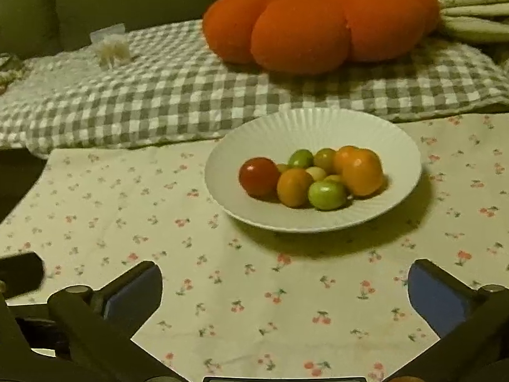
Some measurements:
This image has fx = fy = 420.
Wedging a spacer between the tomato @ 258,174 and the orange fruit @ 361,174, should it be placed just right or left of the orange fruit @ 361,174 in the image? Left
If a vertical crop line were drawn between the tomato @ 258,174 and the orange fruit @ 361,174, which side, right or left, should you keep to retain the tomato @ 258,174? Left
